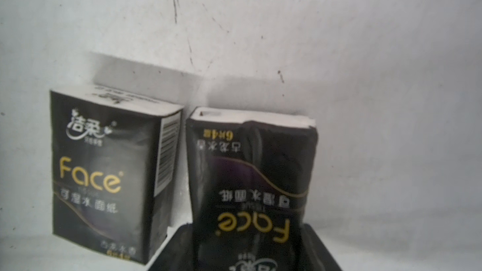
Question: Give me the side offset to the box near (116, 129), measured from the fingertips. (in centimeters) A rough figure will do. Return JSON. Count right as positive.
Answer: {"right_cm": -5}

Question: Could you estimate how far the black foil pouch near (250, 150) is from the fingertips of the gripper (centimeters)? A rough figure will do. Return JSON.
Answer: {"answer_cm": 4}

